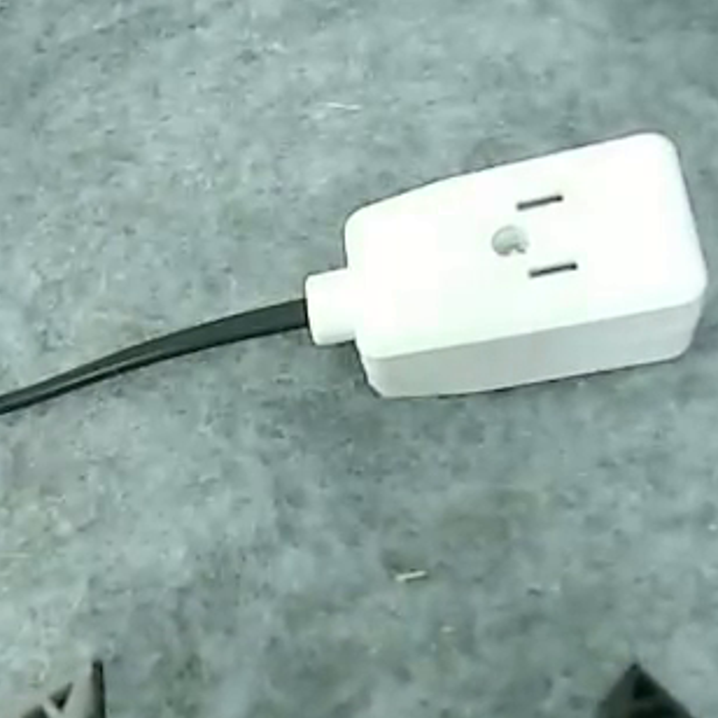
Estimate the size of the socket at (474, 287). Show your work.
Actual size: about 5.7 cm
Opposite edges: (308, 326), (699, 236)
Apparent size = sqrt((699 - 308)^2 + (326 - 236)^2) = 401 px
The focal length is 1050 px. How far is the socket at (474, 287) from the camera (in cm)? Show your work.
Depth = focal length * actual size / apparent size = 1050 * 5.7 / 401 = 14.9 cm
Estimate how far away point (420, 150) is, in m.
0.187
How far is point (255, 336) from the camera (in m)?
0.178
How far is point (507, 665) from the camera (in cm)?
15.2
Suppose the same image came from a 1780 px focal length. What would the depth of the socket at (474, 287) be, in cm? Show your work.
Depth = focal length * actual size / apparent size = 1780 * 5.7 / 401 = 25.3 cm
